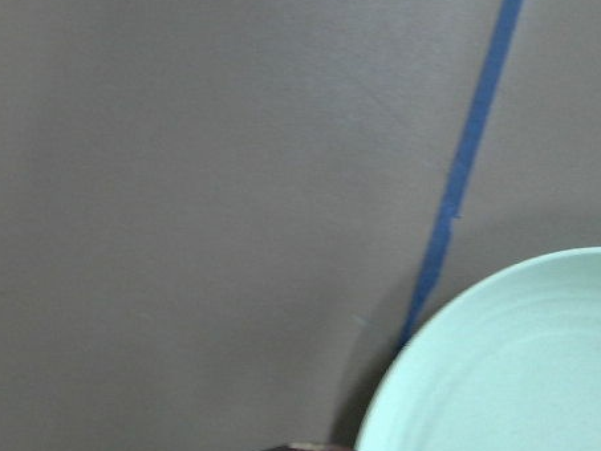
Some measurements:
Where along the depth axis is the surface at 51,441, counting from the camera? Approximately 26.6 centimeters.
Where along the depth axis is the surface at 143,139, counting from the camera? Approximately 28.4 centimeters.
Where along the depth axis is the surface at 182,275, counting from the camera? Approximately 28.1 centimeters.
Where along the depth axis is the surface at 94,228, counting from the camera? Approximately 27.7 centimeters.
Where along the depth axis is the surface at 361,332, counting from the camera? Approximately 28.9 centimeters.
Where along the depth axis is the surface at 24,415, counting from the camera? Approximately 26.6 centimeters.
